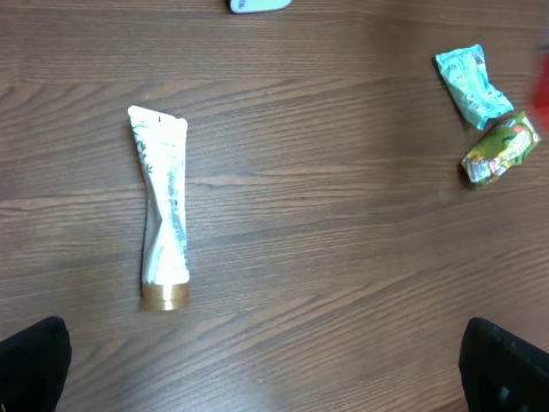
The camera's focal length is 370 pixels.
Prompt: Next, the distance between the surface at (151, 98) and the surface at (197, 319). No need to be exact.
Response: 261 millimeters.

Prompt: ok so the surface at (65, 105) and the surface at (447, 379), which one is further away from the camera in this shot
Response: The surface at (447, 379).

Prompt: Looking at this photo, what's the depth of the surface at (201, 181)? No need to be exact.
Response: 438 millimeters.

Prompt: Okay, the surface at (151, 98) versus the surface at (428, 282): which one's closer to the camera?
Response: The surface at (151, 98).

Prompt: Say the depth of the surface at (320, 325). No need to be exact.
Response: 466 millimeters.

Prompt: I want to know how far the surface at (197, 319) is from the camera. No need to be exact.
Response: 417 millimeters.

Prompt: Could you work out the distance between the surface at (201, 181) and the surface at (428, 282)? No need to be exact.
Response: 343 millimeters.

